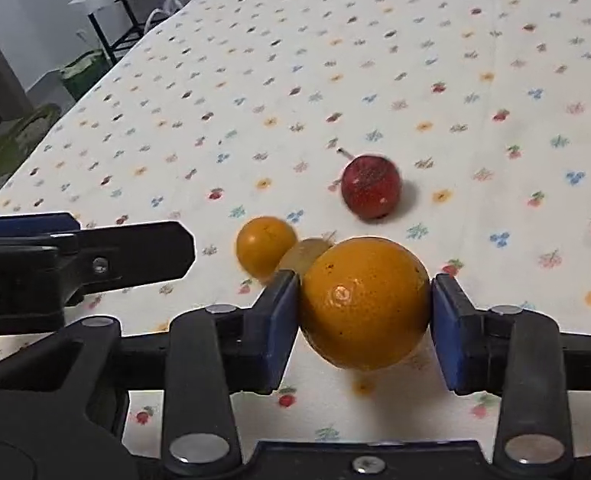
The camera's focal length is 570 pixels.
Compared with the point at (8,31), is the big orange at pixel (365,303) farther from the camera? Nope.
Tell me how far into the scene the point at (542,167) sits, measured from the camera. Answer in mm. 211 millimeters or so.
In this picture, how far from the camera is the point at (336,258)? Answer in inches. I'd estimate 5.3 inches.
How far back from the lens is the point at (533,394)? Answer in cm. That's 7.1 centimeters.
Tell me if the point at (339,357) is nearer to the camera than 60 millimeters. Nope.
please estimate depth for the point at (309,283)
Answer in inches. Estimated at 5.3 inches.
